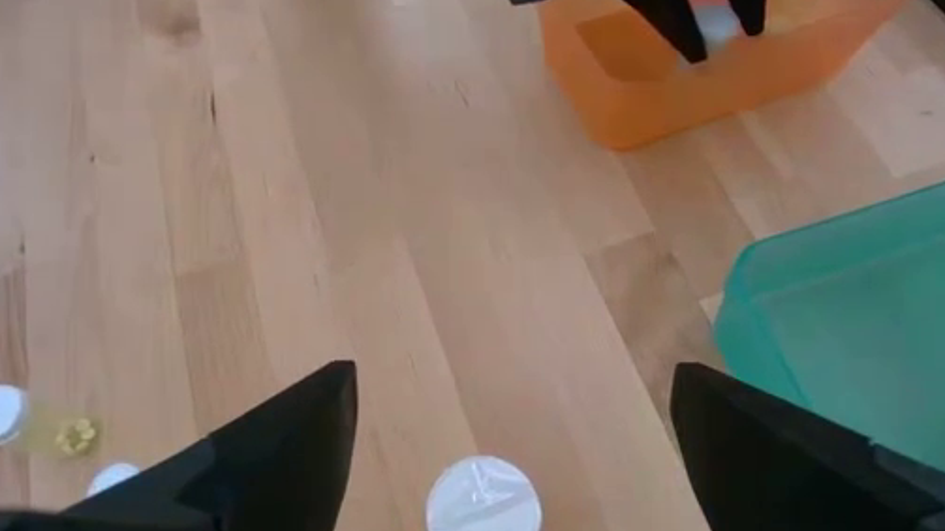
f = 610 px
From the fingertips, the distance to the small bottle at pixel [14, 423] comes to 27.6 cm.
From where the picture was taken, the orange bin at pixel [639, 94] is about 33.7 cm away.
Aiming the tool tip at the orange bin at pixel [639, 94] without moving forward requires 9.2 cm to the right and 4.2 cm up.
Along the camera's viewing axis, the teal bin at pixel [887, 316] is 32.3 cm out.
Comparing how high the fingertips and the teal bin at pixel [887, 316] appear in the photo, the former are lower.
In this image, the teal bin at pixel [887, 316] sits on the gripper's right.
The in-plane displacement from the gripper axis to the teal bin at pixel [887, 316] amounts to 22.1 cm to the right and 6.8 cm down.
